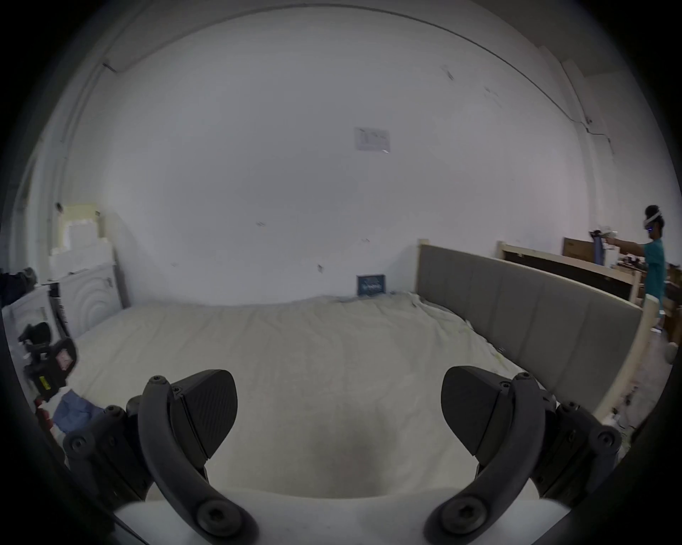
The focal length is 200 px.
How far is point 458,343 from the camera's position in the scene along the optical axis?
1.965 feet

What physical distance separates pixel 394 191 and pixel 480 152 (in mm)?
871

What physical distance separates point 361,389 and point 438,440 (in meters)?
0.24

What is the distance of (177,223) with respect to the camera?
990 millimetres

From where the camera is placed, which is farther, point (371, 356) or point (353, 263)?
point (353, 263)

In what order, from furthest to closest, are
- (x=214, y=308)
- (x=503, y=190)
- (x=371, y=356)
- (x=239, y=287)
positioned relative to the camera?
(x=503, y=190) > (x=239, y=287) > (x=214, y=308) > (x=371, y=356)

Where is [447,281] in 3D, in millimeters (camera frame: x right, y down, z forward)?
(488, 37, 851)

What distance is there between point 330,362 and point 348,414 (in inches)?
8.09

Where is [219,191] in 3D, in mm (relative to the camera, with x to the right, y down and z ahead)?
(-727, -490, 998)

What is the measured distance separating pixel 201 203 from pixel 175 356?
0.90 m

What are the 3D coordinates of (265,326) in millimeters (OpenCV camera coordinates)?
(-329, 231, 822)

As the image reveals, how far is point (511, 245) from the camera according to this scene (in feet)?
4.47

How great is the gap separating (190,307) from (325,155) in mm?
1219

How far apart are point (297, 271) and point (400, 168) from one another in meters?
0.90

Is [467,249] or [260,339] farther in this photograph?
[467,249]

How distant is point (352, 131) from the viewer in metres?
1.03

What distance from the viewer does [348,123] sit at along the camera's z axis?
1.01m

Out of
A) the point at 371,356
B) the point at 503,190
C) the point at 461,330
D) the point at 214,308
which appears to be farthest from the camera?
the point at 503,190

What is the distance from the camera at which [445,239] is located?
1258 millimetres

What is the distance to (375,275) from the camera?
124.3cm

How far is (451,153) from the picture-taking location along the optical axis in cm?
112.6

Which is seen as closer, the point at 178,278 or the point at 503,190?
the point at 178,278

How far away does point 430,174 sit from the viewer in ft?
3.75
